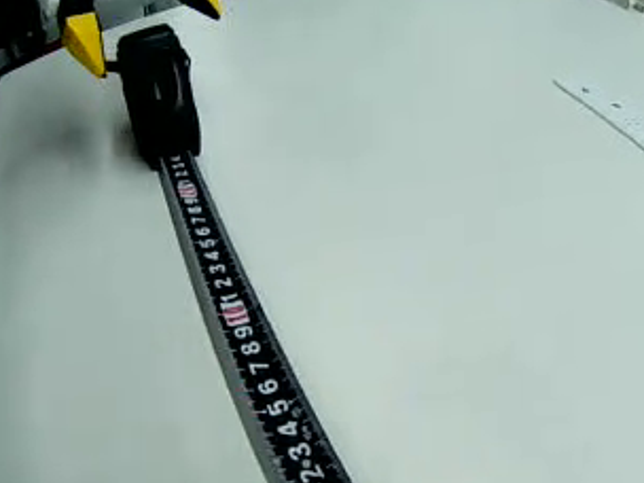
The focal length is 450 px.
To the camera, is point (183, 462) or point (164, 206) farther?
point (164, 206)

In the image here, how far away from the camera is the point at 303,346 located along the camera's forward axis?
7.69 inches

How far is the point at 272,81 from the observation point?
0.377 meters

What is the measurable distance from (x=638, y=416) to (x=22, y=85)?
0.671 m

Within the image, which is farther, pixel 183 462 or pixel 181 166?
pixel 181 166

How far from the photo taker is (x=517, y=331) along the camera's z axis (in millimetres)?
198

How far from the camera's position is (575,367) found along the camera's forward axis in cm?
18.2

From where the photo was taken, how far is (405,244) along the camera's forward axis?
0.237 m

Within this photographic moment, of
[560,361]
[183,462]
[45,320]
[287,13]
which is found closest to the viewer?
[183,462]

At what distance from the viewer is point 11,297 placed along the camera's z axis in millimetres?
219

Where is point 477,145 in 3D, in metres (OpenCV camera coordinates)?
(0.111, -0.072, 0.306)

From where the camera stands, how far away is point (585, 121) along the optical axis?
0.345 m

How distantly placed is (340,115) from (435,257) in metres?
0.151

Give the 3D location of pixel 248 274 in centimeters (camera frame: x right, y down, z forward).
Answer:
(-3.7, 1.6, 22.5)

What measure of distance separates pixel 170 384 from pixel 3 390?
96 mm

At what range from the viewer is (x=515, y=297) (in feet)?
0.694

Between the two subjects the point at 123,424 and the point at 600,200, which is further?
the point at 600,200

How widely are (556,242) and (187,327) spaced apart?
0.683 feet

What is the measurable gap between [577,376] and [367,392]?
0.101 meters

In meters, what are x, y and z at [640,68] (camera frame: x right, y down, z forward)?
(0.435, -0.257, 0.478)

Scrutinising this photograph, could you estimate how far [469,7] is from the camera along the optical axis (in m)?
0.573

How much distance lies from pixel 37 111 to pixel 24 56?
71.2cm

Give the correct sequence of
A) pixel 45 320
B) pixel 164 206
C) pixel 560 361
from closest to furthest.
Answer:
pixel 560 361
pixel 45 320
pixel 164 206
